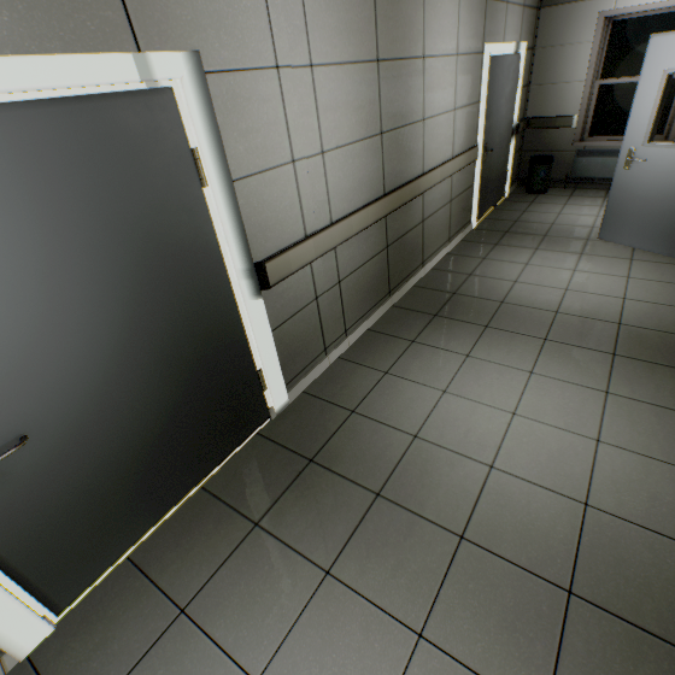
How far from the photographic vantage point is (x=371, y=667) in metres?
1.59

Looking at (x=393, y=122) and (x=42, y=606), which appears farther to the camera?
(x=393, y=122)

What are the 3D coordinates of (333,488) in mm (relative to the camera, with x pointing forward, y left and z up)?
(2312, 23, -909)

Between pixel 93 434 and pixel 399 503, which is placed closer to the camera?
pixel 93 434

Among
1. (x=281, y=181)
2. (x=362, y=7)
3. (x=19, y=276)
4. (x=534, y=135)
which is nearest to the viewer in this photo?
(x=19, y=276)

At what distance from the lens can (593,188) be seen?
6586mm

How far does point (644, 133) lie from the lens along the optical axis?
13.1 ft

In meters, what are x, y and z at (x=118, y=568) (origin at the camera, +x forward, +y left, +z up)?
(2.08, 1.16, -1.23)

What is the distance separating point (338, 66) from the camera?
8.45ft

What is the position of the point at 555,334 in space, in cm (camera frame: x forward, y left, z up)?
(330, -190, 3)

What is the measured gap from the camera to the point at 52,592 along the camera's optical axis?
6.01 feet

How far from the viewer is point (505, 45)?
16.3 feet

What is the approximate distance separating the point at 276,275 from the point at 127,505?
153 centimetres

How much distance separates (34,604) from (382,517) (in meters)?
1.68

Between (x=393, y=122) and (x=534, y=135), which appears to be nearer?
(x=393, y=122)

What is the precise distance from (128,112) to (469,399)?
2.56m

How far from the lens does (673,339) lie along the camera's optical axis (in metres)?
3.06

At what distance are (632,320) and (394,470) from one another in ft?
8.69

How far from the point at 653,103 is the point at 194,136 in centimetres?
457

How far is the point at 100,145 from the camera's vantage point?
5.13 ft

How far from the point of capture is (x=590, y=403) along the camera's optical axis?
2.61m

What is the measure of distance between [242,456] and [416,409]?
1249 mm

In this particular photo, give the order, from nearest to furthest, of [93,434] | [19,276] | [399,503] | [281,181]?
[19,276] < [93,434] < [399,503] < [281,181]
